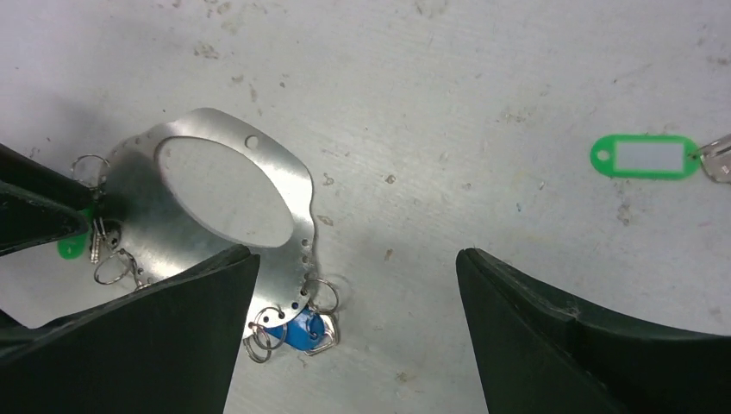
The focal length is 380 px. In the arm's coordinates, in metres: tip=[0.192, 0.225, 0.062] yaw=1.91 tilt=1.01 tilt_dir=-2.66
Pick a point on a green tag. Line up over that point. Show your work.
Green tag: at (653, 157)
Spot straight below the gripper: (382, 252)
Error right in the picture ≈ 0.141 m
Error up in the picture ≈ 0.048 m
Picture right, in the arm's axes = (cos(yaw), sin(yaw)) = (cos(1.91), sin(1.91)) = (-0.333, 0.943)
Picture up, in the arm's axes = (-sin(yaw), cos(yaw)) = (-0.943, -0.333)
Move = error right × picture right + error up × picture up = 0.141 × (-0.333, 0.943) + 0.048 × (-0.943, -0.333) = (-0.092, 0.117) m
Target = tip + move = (0.192, 0.225) + (-0.092, 0.117) = (0.100, 0.342) m
Distance to move = √((-0.092)² + 0.117²) = 0.149 m
Already lined up (within 0.02 m)? 0.149 ≥ 0.02, so no
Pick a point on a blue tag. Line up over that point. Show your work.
Blue tag: at (305, 327)
Spot straight below the gripper: (382, 252)
Error right in the picture ≈ -0.045 m
Error up in the picture ≈ -0.043 m
Picture right, in the arm's axes = (cos(yaw), sin(yaw)) = (cos(1.91), sin(1.91)) = (-0.333, 0.943)
Picture up, in the arm's axes = (-sin(yaw), cos(yaw)) = (-0.943, -0.333)
Move = error right × picture right + error up × picture up = -0.045 × (-0.333, 0.943) + (-0.043) × (-0.943, -0.333) = (0.056, -0.028) m
Target = tip + move = (0.192, 0.225) + (0.056, -0.028) = (0.248, 0.197) m
Distance to move = √(0.056² + (-0.028)²) = 0.063 m
Already lined up (within 0.02 m)? 0.063 ≥ 0.02, so no
